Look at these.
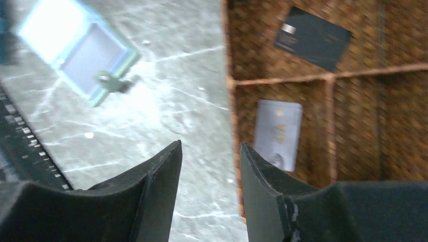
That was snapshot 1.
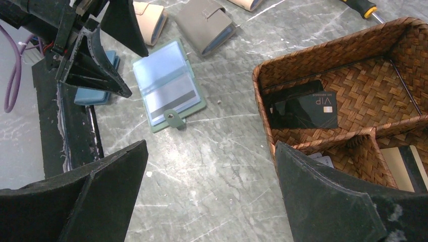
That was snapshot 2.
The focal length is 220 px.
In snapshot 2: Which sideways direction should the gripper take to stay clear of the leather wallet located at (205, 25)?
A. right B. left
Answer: A.
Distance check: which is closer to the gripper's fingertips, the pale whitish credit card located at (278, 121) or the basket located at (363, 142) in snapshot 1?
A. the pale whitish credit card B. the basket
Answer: A.
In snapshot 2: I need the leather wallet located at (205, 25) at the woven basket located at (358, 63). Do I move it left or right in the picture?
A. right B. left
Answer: A.
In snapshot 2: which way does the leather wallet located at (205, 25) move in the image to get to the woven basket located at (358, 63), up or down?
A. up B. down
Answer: B.
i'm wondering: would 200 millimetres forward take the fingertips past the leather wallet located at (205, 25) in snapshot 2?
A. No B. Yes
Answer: A.
